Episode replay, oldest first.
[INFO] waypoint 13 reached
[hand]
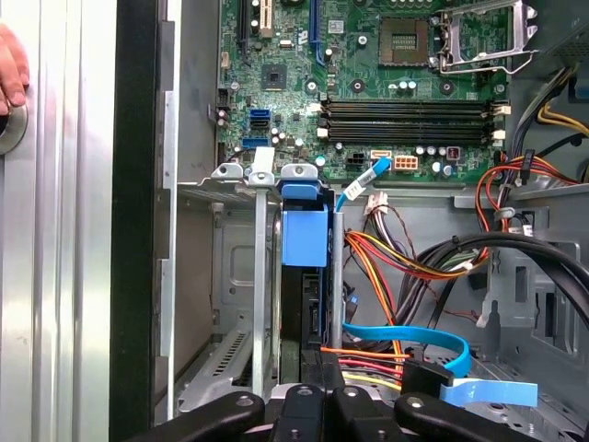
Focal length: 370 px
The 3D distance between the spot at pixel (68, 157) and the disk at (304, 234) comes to 0.28 m.
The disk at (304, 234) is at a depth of 0.17 m.
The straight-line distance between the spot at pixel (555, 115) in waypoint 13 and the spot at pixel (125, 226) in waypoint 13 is 0.30 m.
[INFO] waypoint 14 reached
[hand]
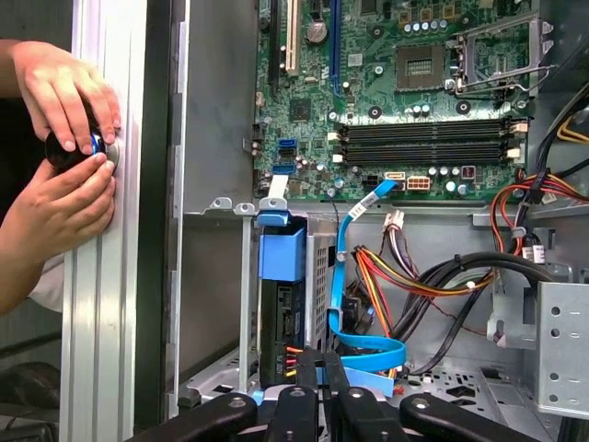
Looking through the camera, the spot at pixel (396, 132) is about 0.32 m away.
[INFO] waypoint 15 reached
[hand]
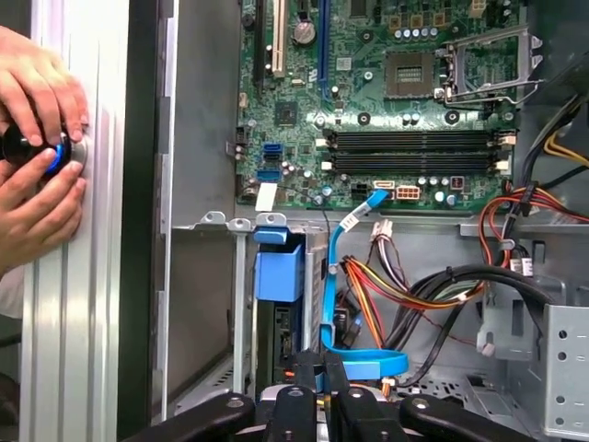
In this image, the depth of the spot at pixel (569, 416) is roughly 0.16 m.
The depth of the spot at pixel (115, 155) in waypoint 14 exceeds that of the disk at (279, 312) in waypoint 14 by 0.22 m.
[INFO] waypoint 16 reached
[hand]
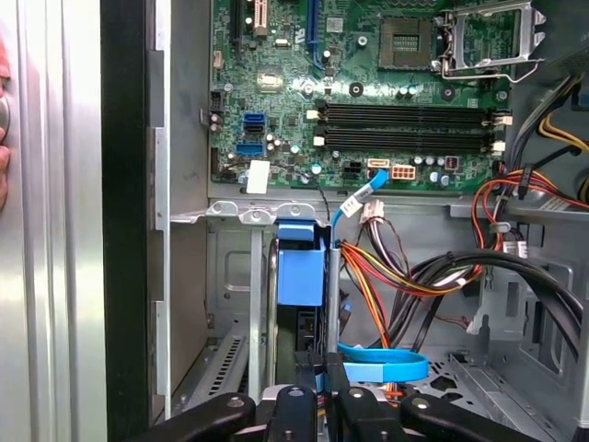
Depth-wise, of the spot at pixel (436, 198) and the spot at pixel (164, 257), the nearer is the spot at pixel (164, 257).
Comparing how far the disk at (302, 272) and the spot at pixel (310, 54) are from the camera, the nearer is the disk at (302, 272).
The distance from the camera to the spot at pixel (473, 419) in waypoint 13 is 0.10 m.
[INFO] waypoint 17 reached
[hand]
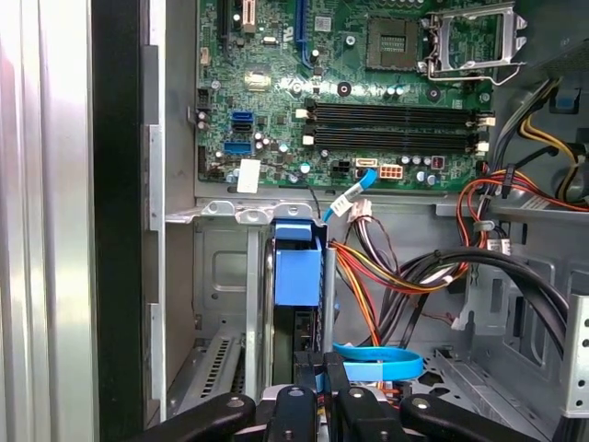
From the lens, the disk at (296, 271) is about 0.17 m away.
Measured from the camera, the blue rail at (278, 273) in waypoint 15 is 0.20 m away.
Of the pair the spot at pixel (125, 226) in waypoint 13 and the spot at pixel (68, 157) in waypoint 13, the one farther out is the spot at pixel (68, 157) in waypoint 13.
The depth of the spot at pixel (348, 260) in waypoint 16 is 0.27 m.
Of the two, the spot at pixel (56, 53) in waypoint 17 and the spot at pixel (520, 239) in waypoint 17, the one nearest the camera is the spot at pixel (520, 239) in waypoint 17.
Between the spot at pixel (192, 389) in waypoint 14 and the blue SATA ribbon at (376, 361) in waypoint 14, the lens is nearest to the blue SATA ribbon at (376, 361) in waypoint 14.
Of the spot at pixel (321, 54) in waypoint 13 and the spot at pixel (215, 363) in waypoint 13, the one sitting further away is the spot at pixel (321, 54) in waypoint 13.
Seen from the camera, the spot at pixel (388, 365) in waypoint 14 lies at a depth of 0.17 m.
